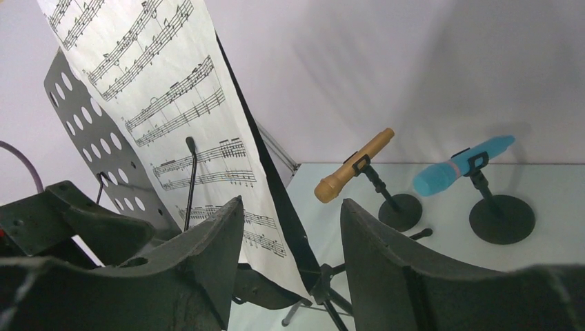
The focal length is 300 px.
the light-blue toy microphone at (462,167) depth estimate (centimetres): 49.2
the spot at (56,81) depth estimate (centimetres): 37.3
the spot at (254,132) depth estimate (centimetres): 16.6
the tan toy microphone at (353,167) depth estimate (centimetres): 64.1
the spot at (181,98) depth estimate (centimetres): 21.6
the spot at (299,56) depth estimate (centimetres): 76.2
